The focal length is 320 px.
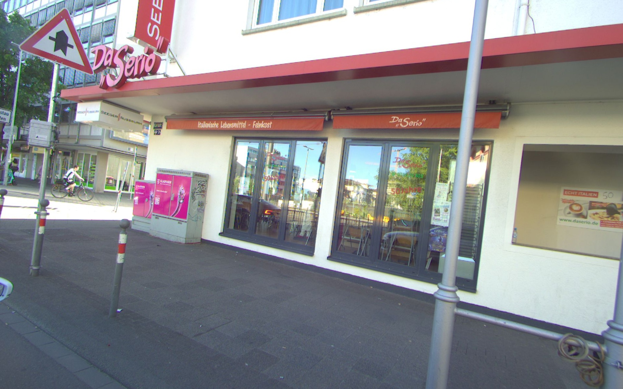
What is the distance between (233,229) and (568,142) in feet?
21.6

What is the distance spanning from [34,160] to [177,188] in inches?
1306

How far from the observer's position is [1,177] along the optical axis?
20445 mm

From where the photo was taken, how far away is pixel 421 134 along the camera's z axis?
571cm

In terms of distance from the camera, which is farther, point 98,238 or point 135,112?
point 135,112

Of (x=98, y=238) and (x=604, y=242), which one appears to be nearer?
(x=604, y=242)

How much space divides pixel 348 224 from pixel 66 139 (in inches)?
1197

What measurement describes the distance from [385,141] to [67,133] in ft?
102

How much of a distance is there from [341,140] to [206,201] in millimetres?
3923

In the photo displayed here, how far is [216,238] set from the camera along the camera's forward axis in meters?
7.98

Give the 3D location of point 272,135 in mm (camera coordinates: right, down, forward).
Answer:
(-915, -1479, 7287)

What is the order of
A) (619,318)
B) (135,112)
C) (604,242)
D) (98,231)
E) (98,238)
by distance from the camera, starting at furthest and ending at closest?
1. (135,112)
2. (98,231)
3. (98,238)
4. (604,242)
5. (619,318)

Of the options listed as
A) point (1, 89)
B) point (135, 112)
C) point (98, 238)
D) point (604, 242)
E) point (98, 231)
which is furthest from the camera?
point (1, 89)

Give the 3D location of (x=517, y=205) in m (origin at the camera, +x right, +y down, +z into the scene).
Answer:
(3.16, 0.03, 4.95)

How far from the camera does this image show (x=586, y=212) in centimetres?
611

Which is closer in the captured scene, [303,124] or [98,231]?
[303,124]

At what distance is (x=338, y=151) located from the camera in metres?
6.47

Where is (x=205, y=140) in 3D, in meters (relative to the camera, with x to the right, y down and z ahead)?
(-2.81, -1.57, 8.38)

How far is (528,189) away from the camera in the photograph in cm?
657

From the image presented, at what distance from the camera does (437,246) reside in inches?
219

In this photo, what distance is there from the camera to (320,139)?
6764 millimetres

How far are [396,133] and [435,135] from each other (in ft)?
2.23

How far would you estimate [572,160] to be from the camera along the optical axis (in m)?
6.27
